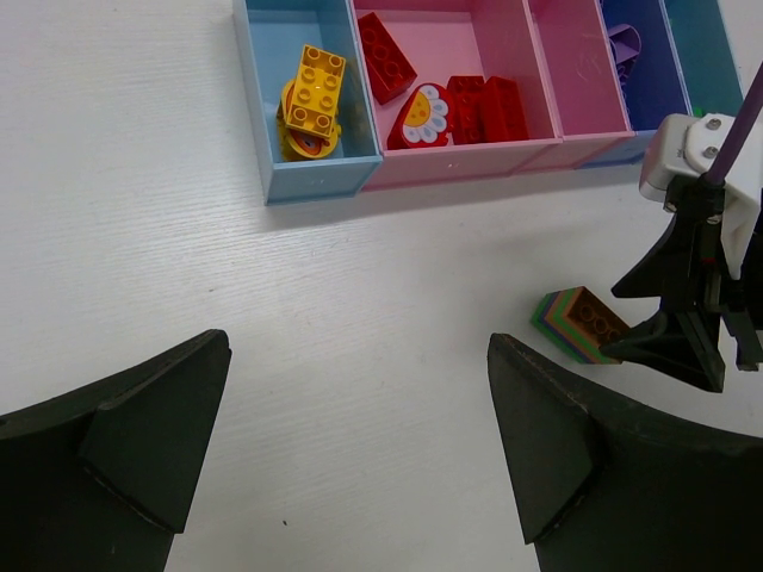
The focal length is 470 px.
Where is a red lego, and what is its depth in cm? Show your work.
Position in the image: (502, 112)
Edges: (480, 114), (521, 105)
Span in the image = sqrt((521 - 480)^2 + (114 - 105)^2) = 42 px
Actual span: about 3.5 cm
Depth = focal length * actual span / span in the image = 470 * 3.5 / 42 = 39.2 cm
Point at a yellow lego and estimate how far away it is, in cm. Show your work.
Position in the image: (311, 116)
Edges: (295, 85), (339, 98)
Span in the image = sqrt((339 - 295)^2 + (98 - 85)^2) = 46 px
Actual span: about 3.2 cm
Depth = focal length * actual span / span in the image = 470 * 3.2 / 46 = 32.7 cm
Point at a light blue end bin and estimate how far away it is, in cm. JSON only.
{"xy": [274, 29], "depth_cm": 38.2}
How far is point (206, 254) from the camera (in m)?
0.346
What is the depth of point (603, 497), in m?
0.075
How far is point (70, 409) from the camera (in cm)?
8.4
